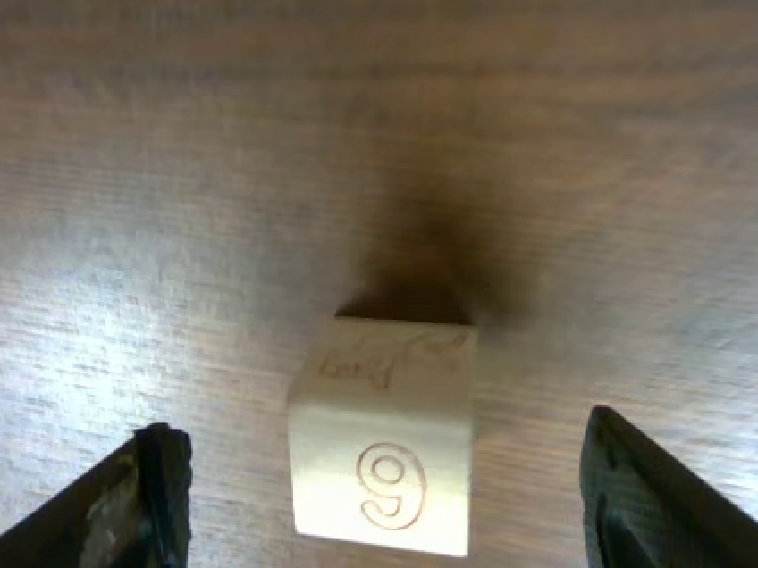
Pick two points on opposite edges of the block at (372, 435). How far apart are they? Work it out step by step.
Actual size: about 2.8 cm
Opposite edges: (288, 431), (472, 440)
Size in pixels = sqrt((472 - 288)^2 + (440 - 431)^2) = 184 px
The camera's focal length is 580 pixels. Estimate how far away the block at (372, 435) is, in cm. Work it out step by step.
Depth = focal length * actual size / size in pixels = 580 * 2.8 / 184 = 8.8 cm
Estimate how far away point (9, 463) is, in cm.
15.8
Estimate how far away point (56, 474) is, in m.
0.156
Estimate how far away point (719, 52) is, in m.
0.092
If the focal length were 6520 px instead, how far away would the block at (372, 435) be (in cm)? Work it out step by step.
Depth = focal length * actual size / size in pixels = 6520 * 2.8 / 184 = 99.2 cm
